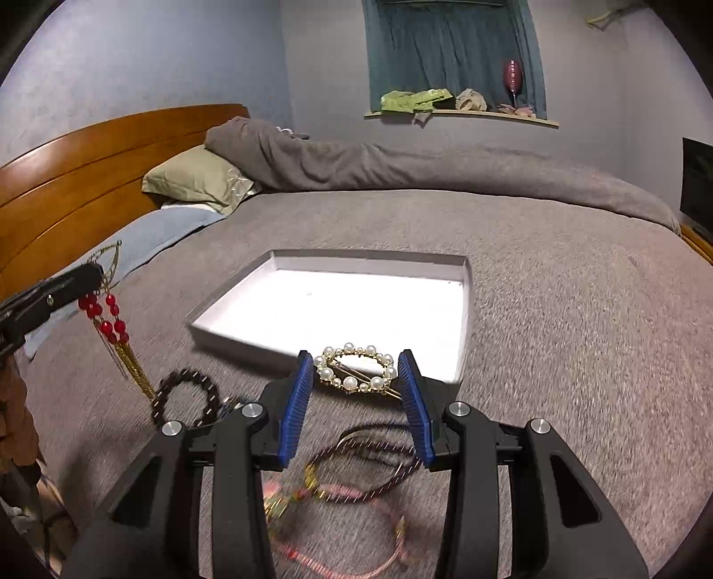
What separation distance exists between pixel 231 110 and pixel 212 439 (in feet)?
6.012

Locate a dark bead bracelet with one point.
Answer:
[182, 396]

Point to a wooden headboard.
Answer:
(89, 177)

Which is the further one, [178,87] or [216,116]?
[216,116]

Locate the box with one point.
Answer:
(356,307)

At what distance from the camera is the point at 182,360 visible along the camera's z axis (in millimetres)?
265

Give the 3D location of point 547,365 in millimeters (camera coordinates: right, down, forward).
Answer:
(166, 63, 186)

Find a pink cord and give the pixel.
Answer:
[356, 495]

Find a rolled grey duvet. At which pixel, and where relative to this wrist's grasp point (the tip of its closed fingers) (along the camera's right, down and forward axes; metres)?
[401, 164], offset (0.153, -0.440, 0.664)

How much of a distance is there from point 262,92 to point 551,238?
2.116 meters

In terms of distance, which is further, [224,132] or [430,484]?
[224,132]

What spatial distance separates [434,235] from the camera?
0.475 meters

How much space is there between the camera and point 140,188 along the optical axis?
827 mm

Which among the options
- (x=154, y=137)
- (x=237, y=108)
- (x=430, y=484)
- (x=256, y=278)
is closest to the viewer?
(x=430, y=484)

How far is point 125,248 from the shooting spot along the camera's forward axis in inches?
22.65

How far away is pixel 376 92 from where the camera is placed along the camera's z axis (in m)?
1.778

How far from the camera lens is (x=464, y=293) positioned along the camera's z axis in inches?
11.65

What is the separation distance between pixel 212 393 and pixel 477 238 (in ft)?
1.483

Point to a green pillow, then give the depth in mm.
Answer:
[195, 177], 852 mm

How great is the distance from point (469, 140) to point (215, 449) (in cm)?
234.6

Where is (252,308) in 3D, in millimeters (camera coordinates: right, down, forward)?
(-130, 21, 340)

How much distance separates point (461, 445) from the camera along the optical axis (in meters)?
0.062

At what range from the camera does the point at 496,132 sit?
1681 mm
